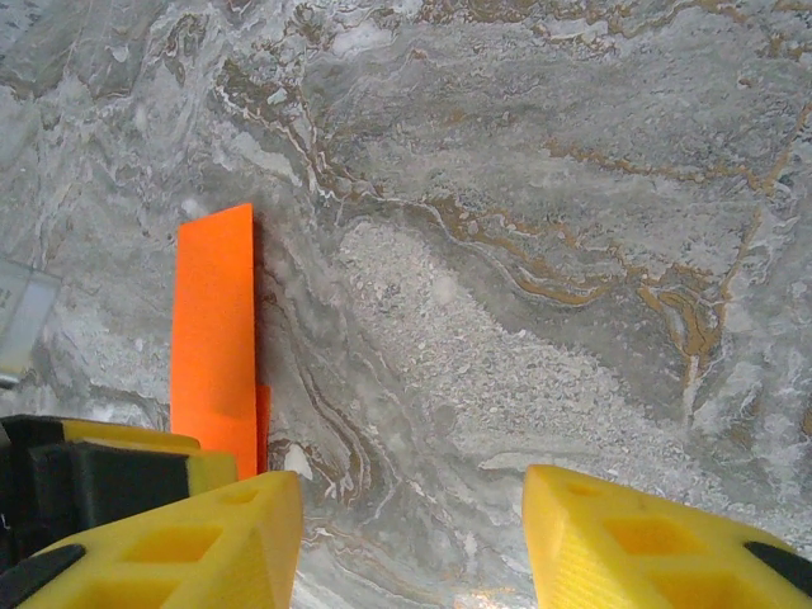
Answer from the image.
> What is the lateral distance, with direction, from the gripper tips to the orange paper near 212,411? Tell me briefly.
Roughly 11.8cm left for the orange paper near 212,411.
> What advance is still needed to bring the fingertips level with the orange paper near 212,411? Tell me briefly.
About 17.4cm along the axis.
